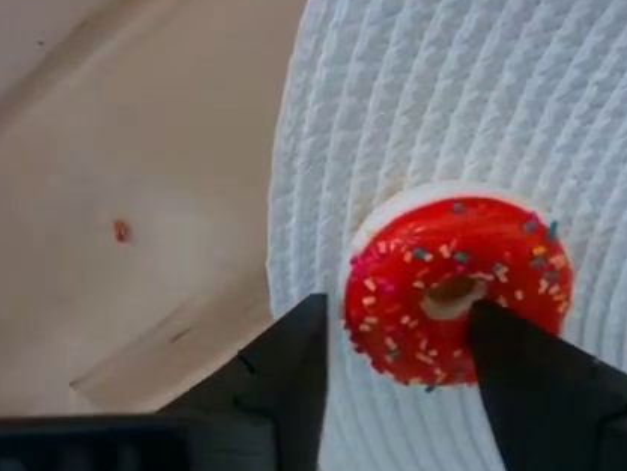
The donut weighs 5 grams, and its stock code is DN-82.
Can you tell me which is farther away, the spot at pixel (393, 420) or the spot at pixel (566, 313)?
spot at pixel (393, 420)
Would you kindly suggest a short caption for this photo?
Gripper above a red sprinkled donut
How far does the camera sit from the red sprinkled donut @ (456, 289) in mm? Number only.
95
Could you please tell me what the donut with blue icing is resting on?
The icing is red; a white textured mat.
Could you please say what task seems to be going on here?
The gripper seems to be reaching for or releasing a donut on a white mat.
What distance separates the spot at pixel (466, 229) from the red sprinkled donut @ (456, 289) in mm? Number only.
13
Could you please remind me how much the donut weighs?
The donut weighs 5 grams.
